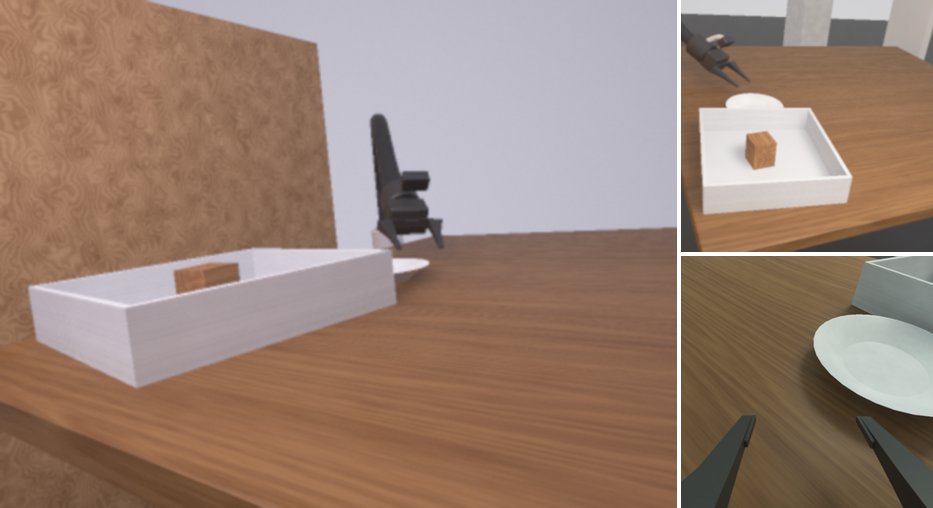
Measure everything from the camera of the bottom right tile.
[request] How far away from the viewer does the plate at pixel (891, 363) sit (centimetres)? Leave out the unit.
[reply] 22.6
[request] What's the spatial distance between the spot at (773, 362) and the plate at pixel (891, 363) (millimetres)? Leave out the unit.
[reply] 129
